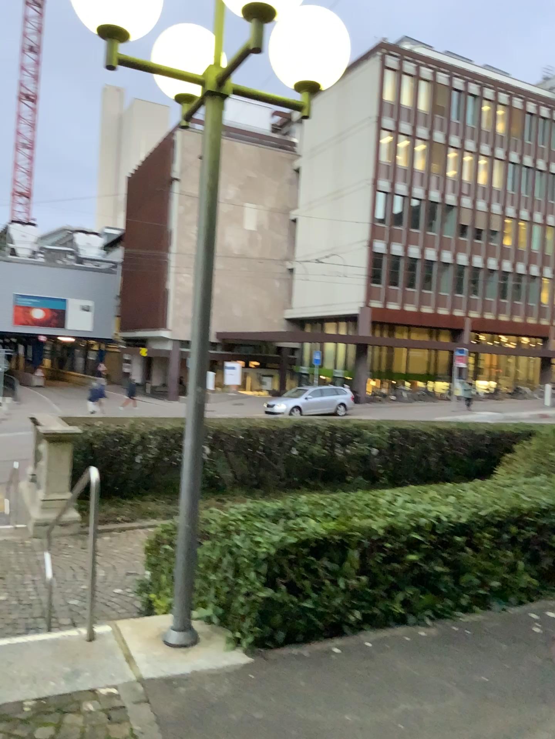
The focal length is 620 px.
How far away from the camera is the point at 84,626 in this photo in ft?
12.0

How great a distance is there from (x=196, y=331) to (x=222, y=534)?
1.56 meters

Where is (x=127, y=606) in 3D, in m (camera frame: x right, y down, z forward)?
(-0.96, 1.58, 3.97)

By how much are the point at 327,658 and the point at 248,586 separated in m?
0.60

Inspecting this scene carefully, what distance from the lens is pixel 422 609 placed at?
13.4 ft

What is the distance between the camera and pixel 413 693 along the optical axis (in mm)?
3199

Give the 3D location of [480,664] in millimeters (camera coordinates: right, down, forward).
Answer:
(1187, 1768, 3590)

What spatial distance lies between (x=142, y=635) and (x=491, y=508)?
2615mm

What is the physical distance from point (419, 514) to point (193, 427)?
1842mm

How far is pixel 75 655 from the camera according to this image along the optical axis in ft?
10.8

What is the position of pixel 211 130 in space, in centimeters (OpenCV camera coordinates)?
(-38, -134, 356)

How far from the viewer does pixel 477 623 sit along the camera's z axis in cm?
412

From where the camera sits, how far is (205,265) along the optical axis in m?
3.51

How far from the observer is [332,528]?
396cm

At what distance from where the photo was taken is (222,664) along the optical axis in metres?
3.34

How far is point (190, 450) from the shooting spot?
3463 millimetres
